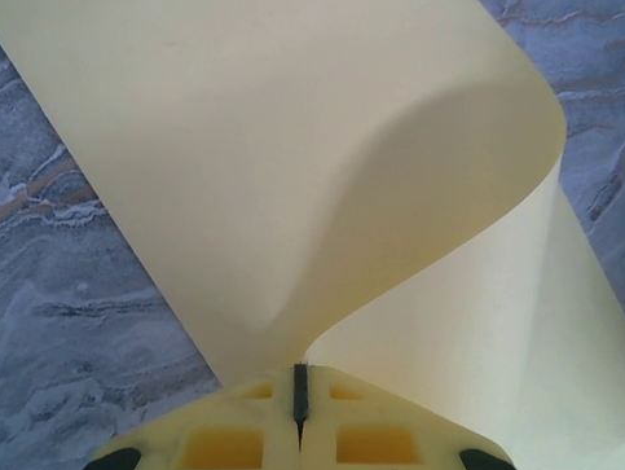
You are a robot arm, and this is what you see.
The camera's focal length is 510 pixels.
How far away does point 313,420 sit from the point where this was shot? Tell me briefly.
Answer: Looks like 7.1 centimeters.
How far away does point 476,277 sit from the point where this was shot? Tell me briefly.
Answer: Looks like 12.2 centimeters.
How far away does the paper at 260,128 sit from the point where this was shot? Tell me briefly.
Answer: Looks like 10.3 centimeters.
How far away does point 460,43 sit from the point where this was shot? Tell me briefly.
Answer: Looks like 11.9 centimeters.
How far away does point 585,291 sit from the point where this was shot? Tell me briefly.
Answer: Looks like 13.4 centimeters.
